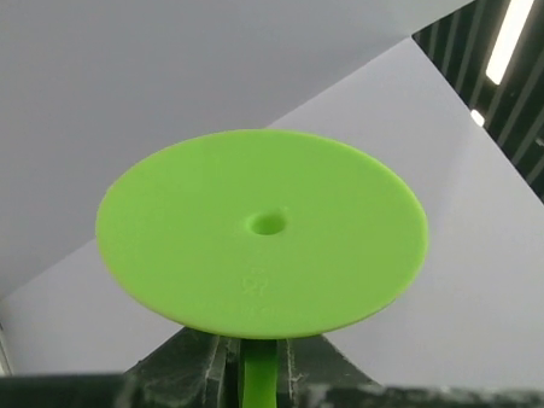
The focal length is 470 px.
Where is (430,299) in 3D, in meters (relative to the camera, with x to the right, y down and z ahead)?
(0.268, 0.162, 0.782)

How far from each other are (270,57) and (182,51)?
16.0 centimetres

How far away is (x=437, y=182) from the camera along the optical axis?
84.3 cm

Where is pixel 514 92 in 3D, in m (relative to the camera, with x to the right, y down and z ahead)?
(1.471, -0.675, 2.863)

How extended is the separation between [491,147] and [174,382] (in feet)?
2.91

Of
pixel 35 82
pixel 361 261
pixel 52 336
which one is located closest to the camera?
pixel 361 261

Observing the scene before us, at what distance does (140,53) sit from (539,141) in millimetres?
2842

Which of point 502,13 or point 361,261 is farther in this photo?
point 502,13

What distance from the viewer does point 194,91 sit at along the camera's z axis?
0.76 m

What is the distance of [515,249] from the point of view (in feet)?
2.59

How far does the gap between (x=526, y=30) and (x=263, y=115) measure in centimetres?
222.1

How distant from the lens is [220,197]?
11.6 cm

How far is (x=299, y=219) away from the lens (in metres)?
0.11

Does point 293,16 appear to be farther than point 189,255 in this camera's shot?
Yes

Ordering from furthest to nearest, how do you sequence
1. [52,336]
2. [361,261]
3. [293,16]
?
[52,336], [293,16], [361,261]

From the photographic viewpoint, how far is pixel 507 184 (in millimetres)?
825

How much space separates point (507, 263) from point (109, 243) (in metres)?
0.81

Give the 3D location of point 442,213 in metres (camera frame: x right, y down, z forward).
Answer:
(0.300, 0.016, 0.826)

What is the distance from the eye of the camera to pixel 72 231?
0.87 m

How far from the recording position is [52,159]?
713 millimetres

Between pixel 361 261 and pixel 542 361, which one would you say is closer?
pixel 361 261

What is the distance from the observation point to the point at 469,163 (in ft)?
2.77

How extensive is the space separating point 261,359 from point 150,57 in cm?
62.8
